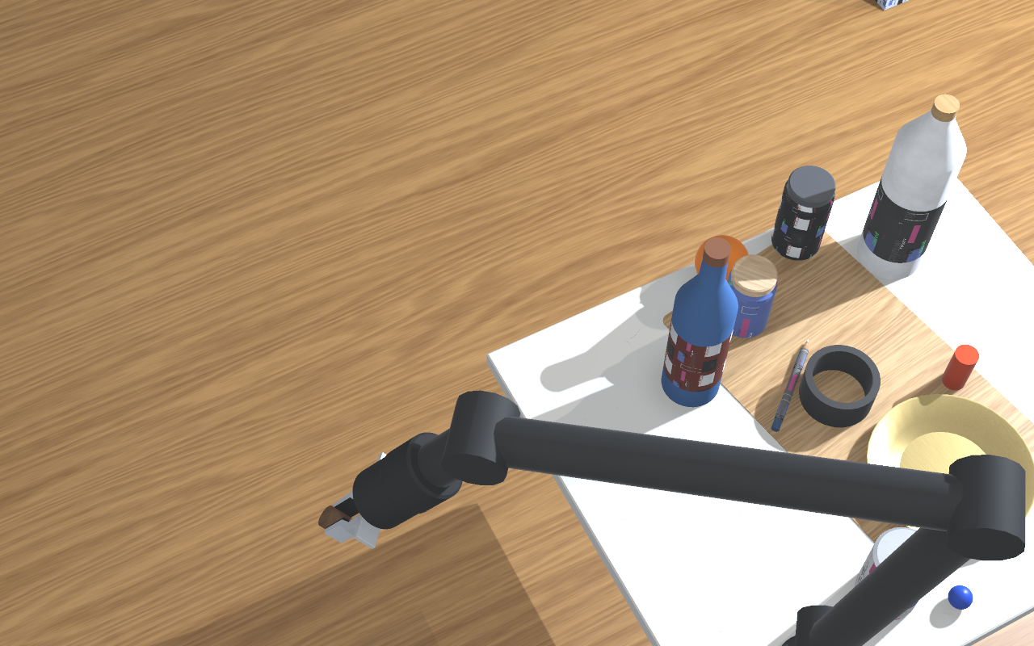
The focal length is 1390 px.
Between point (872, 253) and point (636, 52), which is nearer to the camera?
point (872, 253)

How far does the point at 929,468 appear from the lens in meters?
1.747

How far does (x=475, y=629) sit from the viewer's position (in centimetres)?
241.3

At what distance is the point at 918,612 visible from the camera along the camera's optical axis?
1.652 metres

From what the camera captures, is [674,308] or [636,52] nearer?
[674,308]

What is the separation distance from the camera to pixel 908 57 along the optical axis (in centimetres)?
312.2

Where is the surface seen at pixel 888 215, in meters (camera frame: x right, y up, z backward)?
(0.482, 0.140, -1.808)

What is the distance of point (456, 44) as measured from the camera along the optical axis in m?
3.147

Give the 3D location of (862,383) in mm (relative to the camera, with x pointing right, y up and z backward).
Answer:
(449, -78, -1810)

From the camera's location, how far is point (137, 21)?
10.461 ft

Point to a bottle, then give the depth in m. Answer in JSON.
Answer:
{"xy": [913, 191], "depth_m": 1.747}

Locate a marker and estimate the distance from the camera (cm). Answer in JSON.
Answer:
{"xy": [790, 388], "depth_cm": 180.2}

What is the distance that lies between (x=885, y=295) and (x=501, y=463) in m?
0.798

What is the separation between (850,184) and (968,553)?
1.836 metres

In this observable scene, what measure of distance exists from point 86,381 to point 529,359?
1194mm

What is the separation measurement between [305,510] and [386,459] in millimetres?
1183

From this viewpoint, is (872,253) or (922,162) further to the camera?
(872,253)

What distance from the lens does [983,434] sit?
5.795ft

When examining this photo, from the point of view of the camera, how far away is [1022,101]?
3.053 meters
